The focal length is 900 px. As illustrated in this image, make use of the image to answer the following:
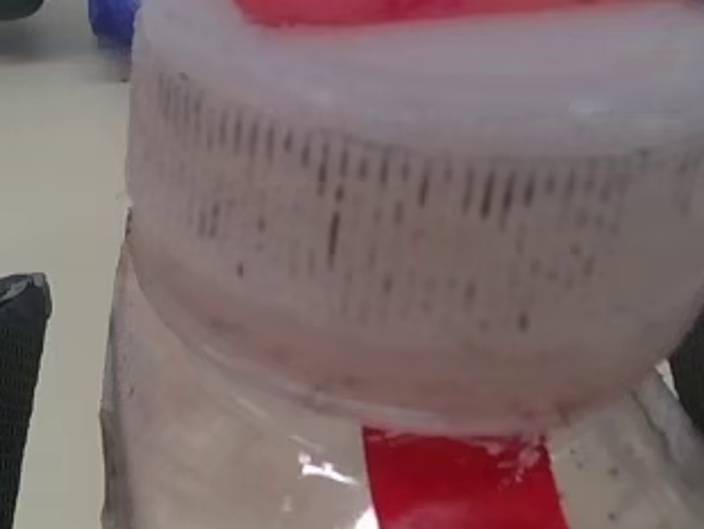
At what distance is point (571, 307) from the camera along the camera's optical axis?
6.6cm

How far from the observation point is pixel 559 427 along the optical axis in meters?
0.072

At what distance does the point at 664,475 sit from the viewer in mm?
73

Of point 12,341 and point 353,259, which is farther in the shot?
point 12,341

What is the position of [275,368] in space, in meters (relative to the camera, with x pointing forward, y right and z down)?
(0.070, -0.006, 0.008)

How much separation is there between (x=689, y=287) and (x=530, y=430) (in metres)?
0.018

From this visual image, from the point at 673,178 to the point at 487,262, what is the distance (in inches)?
0.58

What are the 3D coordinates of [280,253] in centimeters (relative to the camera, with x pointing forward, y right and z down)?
(6.3, -0.5, -0.1)

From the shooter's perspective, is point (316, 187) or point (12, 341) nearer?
point (316, 187)

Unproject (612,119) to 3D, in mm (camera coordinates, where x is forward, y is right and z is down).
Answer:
(62, 18, -10)

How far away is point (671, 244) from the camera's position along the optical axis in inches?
2.71

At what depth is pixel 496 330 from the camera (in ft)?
0.212

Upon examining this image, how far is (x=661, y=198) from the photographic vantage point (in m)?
0.065

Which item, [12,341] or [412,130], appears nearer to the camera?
[412,130]

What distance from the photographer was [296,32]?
0.064m

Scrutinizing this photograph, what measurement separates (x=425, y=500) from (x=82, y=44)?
435 millimetres

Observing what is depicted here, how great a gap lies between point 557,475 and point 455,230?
0.020m

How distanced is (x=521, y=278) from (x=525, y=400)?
0.053 ft

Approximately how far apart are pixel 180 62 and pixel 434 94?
0.018 m

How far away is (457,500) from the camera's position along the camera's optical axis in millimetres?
70

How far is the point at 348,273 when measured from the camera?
6.2cm
